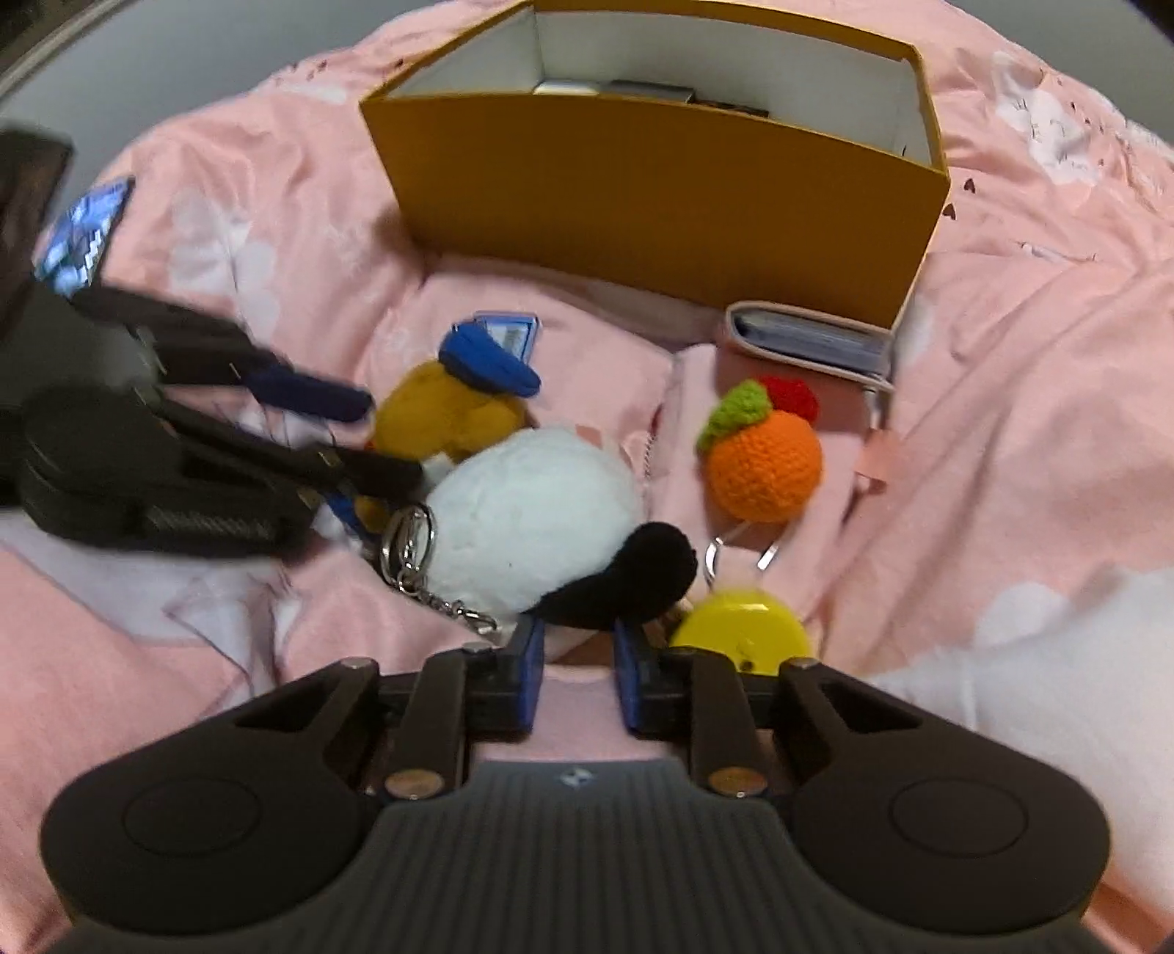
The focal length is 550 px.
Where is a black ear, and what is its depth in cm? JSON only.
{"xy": [632, 573], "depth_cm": 16.6}
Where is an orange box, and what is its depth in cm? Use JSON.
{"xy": [661, 213], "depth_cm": 23.9}
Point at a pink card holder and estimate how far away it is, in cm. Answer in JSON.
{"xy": [808, 346], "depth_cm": 19.6}
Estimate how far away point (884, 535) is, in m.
0.188
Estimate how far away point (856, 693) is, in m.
0.075
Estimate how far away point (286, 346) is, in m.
0.269
